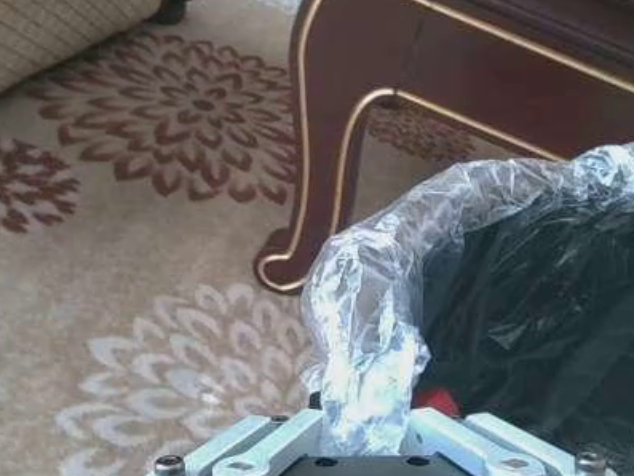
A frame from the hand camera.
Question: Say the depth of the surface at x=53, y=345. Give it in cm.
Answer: 66.2

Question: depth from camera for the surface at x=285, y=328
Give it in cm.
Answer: 77.8

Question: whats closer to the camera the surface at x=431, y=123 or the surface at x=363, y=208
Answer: surface at x=363, y=208

